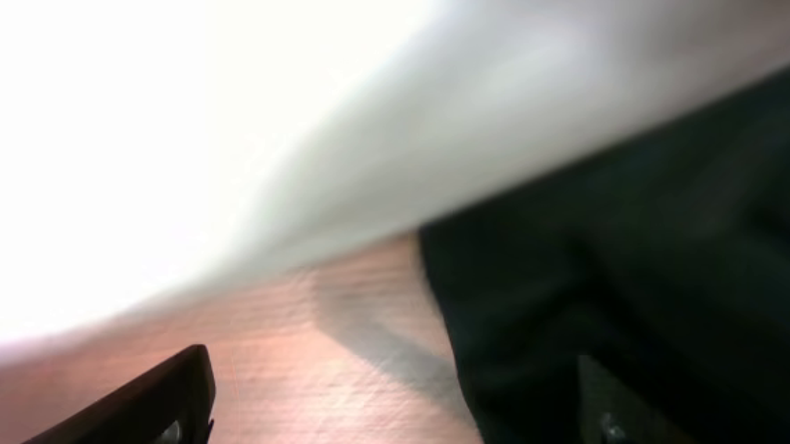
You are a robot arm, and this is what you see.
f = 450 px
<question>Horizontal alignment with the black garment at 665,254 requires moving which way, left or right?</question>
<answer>right</answer>
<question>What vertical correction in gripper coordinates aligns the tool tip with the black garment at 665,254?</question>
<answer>up: 0.8 in</answer>
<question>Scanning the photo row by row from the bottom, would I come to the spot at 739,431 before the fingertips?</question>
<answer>yes</answer>
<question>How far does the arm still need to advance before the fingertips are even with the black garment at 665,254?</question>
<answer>0.5 in</answer>
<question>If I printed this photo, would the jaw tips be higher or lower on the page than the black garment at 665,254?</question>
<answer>lower</answer>
